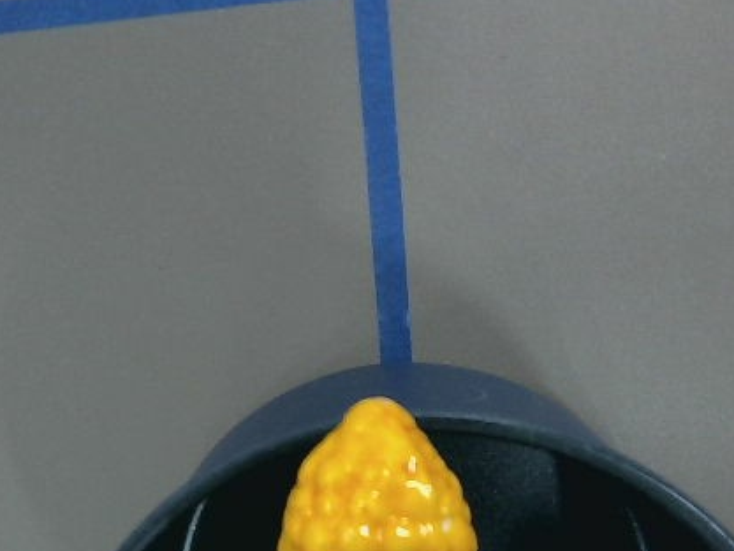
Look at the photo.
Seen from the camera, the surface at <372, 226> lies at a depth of 250 mm.
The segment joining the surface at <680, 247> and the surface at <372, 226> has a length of 92 mm.
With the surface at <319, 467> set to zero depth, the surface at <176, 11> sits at 96 mm.
